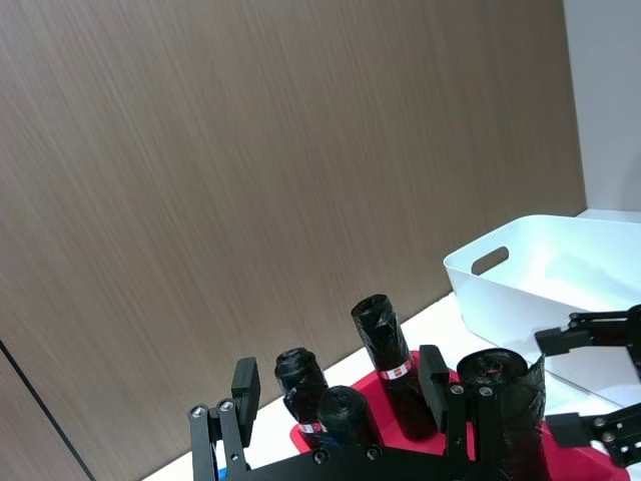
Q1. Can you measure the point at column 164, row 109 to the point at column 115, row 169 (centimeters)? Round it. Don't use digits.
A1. Nine centimetres

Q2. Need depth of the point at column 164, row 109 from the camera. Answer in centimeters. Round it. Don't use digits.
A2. Forty-eight centimetres

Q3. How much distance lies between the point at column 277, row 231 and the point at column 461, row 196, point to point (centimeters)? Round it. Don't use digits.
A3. Thirty-four centimetres

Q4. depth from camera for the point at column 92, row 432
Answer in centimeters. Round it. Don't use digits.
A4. Forty-eight centimetres

